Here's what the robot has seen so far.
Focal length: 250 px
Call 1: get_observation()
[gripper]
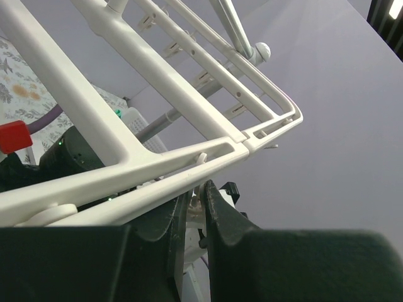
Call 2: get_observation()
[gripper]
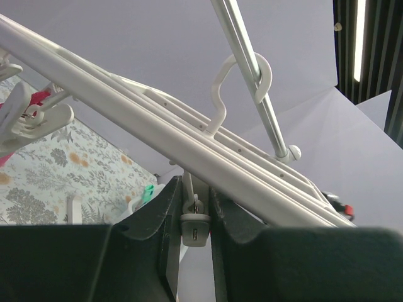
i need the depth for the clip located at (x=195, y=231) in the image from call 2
It's about 12.0cm away.

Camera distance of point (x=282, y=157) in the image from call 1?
Approximately 86.8cm.

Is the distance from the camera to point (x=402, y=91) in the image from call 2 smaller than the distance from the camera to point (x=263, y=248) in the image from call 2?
no

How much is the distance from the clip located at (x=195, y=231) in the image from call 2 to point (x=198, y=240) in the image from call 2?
Around 0.5cm.

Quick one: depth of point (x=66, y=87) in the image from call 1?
11.8cm, roughly.

